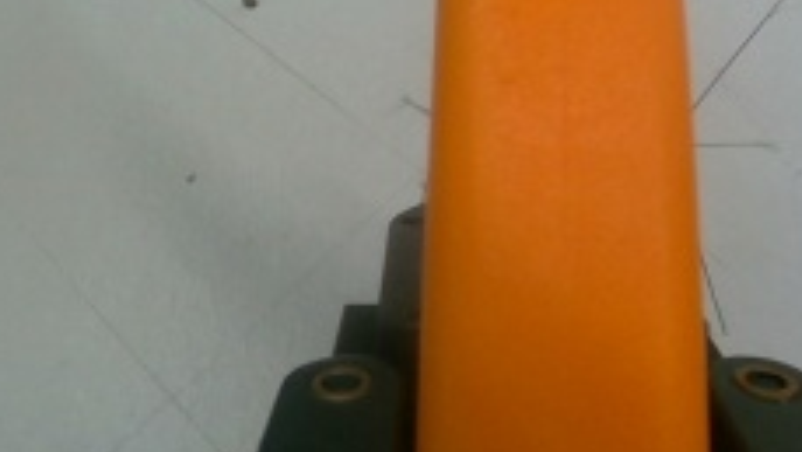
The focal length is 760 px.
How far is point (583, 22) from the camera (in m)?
0.076
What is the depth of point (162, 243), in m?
0.219
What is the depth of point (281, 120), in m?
0.237
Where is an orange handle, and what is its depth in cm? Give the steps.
Location: (562, 432)
Edges: (429, 220), (695, 220)
Span in the image = 695 - 429 = 266 px
True span ~ 2.5 cm
Distance = focal length * true span / span in the image = 760 * 2.5 / 266 = 7.1 cm
